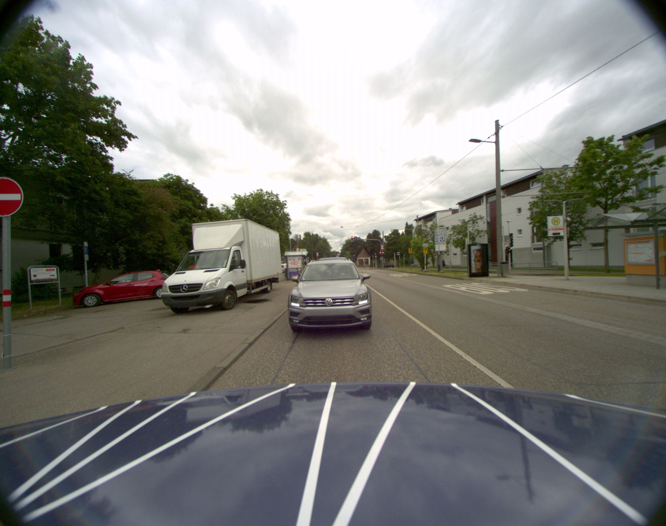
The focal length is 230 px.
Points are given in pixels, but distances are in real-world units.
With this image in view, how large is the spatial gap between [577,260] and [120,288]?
3709cm

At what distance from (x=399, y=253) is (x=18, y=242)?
186 feet

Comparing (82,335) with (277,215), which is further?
(277,215)

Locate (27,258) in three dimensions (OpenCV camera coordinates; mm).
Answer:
(-18880, -415, 14382)

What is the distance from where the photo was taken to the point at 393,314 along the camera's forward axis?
7.26 metres

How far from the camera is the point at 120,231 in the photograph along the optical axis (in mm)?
13187

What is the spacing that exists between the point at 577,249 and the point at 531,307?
2450 centimetres

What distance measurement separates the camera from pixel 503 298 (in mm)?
9493

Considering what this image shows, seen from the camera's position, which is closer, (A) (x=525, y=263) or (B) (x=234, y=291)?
(B) (x=234, y=291)

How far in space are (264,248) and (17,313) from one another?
10242 mm

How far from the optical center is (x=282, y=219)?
5168cm

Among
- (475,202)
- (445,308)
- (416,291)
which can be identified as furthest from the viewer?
(475,202)

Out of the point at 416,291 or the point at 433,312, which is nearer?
the point at 433,312

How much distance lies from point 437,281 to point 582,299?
909 centimetres

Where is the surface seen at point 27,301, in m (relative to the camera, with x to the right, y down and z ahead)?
(-15.38, 1.80, 11.71)

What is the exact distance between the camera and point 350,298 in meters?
4.75

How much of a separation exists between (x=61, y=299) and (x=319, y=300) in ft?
56.7

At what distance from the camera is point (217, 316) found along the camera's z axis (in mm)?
7652

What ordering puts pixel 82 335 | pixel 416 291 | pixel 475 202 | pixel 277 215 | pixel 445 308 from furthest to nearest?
1. pixel 277 215
2. pixel 475 202
3. pixel 416 291
4. pixel 445 308
5. pixel 82 335

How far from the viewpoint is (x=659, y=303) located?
6442mm

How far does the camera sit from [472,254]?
16.1 m

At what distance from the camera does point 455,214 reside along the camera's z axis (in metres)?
41.7

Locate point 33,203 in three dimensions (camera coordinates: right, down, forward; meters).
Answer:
(-11.73, -2.41, 9.11)
